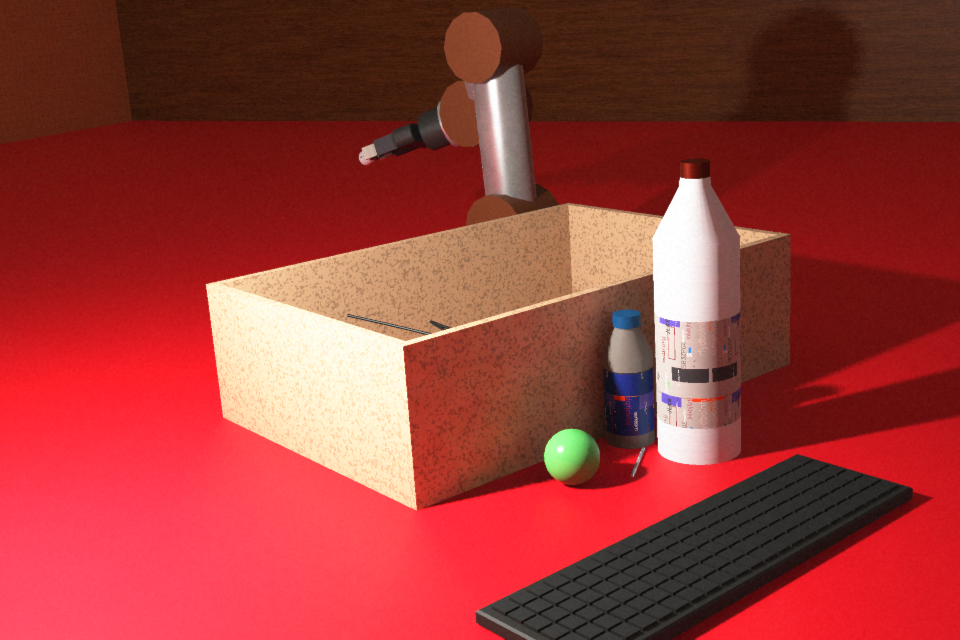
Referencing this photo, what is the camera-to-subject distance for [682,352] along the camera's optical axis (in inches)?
48.70

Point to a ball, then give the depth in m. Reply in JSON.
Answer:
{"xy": [572, 456], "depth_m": 1.206}

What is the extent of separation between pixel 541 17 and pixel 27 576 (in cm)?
339.1

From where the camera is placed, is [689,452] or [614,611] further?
[689,452]

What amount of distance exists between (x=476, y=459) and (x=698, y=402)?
235 millimetres

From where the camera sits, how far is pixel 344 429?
127.5cm

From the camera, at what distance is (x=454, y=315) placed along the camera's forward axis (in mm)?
1695

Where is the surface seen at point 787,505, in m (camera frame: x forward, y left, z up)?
(1.119, -0.283, -0.171)

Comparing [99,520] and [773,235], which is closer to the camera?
[99,520]

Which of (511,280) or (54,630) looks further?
(511,280)

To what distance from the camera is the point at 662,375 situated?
1265 mm

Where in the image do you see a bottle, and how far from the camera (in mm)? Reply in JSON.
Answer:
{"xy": [697, 324], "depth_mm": 1224}

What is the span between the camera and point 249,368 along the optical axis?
1.415m

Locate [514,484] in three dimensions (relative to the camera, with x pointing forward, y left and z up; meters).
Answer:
(1.247, -0.035, -0.169)

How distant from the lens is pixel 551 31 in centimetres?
418.7

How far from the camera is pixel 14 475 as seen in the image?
135.9cm

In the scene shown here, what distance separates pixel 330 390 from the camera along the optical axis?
4.199 ft

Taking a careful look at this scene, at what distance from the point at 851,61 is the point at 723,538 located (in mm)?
2978

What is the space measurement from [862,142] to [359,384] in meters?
2.475
